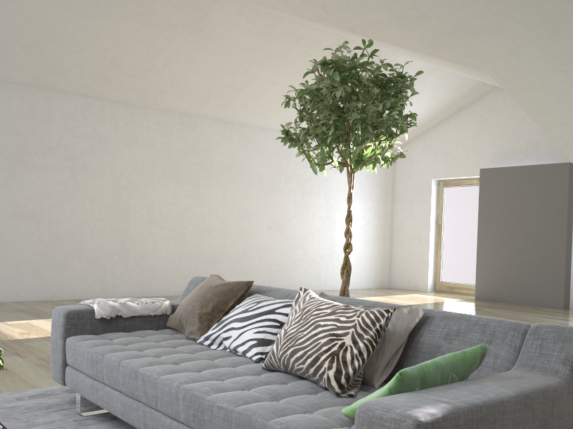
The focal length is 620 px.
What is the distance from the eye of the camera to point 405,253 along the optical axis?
1218 centimetres

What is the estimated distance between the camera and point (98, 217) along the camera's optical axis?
8835mm

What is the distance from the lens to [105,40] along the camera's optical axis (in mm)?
7715

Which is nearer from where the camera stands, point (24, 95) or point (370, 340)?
point (370, 340)

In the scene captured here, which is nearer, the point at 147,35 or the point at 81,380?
the point at 81,380

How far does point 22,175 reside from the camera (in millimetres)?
8237

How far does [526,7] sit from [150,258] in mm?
6141

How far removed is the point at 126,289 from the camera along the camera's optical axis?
9068 millimetres

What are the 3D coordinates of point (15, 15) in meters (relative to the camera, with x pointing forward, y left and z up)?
(7.07, 2.92, 2.15)

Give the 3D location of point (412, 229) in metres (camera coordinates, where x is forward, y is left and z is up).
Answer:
(12.08, -2.46, -0.30)

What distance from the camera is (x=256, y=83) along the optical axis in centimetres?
924

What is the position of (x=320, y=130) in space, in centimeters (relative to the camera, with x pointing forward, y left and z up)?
(323, -18, 43)

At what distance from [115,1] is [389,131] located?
487 cm

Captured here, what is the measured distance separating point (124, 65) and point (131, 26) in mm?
805

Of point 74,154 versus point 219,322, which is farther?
point 74,154

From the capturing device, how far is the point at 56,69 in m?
8.09

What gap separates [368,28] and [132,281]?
16.2 ft

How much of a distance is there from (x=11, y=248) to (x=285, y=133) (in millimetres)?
5860

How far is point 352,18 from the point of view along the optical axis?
6.55 meters

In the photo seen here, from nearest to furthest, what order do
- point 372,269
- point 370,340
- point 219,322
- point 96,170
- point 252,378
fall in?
point 370,340
point 252,378
point 219,322
point 96,170
point 372,269

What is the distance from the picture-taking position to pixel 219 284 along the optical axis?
10.9ft

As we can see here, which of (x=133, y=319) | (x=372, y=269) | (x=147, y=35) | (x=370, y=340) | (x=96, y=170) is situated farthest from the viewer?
(x=372, y=269)

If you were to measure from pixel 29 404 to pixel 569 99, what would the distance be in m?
5.82
